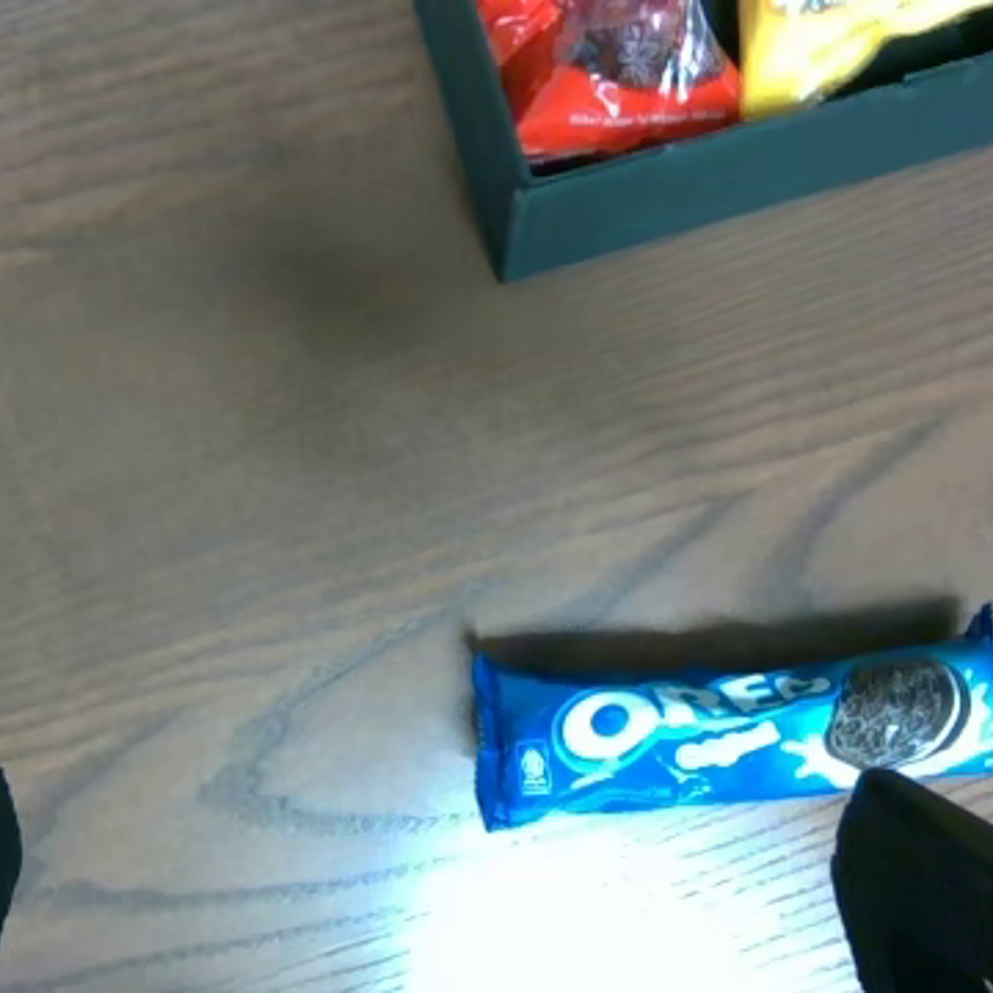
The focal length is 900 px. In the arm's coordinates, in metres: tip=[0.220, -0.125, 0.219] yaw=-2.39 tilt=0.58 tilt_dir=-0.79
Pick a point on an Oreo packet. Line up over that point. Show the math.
Oreo packet: at (597, 746)
Where the gripper would land: (427, 669)
Offset right in the image ~ 0.053 m
Offset up in the image ~ -0.019 m
Image right, in the arm's axes = (cos(yaw), sin(yaw)) = (cos(-2.39), sin(-2.39)) = (-0.731, -0.683)
Image up, in the arm's axes = (-sin(yaw), cos(yaw)) = (0.683, -0.731)
Move = offset right * image right + offset up * image up = 0.053 * (-0.731, -0.683) + (-0.019) * (0.683, -0.731) = (-0.052, -0.022) m
New position = tip + move = (0.220, -0.125) + (-0.052, -0.022) = (0.168, -0.147) m
Distance to move = sqrt((-0.052)**2 + (-0.022)**2) = 0.056 m
Lined up to begin with (within 0.02 m)? 0.056 >= 0.02, so no
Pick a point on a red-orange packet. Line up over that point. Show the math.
Red-orange packet: at (622, 81)
Where the gripper would land: (427, 669)
Offset right in the image ~ 0.060 m
Offset up in the image ~ 0.187 m
Image right, in the arm's axes = (cos(yaw), sin(yaw)) = (cos(-2.39), sin(-2.39)) = (-0.731, -0.683)
Image up, in the arm's axes = (-sin(yaw), cos(yaw)) = (0.683, -0.731)
Move = offset right * image right + offset up * image up = 0.060 * (-0.731, -0.683) + 0.187 * (0.683, -0.731) = (0.084, -0.178) m
New position = tip + move = (0.220, -0.125) + (0.084, -0.178) = (0.304, -0.303) m
Distance to move = sqrt(0.084**2 + (-0.178)**2) = 0.197 m
Lined up to begin with (within 0.02 m)? 0.197 >= 0.02, so no
